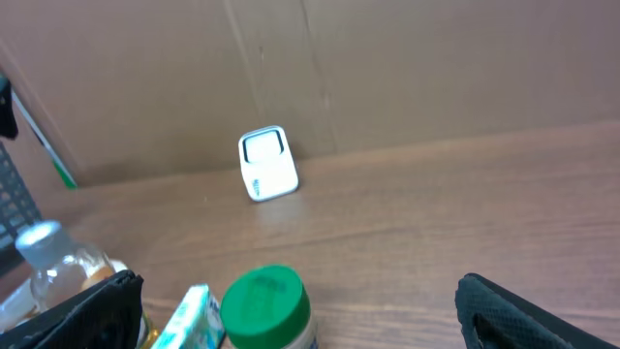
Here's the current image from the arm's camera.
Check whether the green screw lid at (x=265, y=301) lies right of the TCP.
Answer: no
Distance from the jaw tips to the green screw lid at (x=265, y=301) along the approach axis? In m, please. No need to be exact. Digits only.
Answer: 0.10
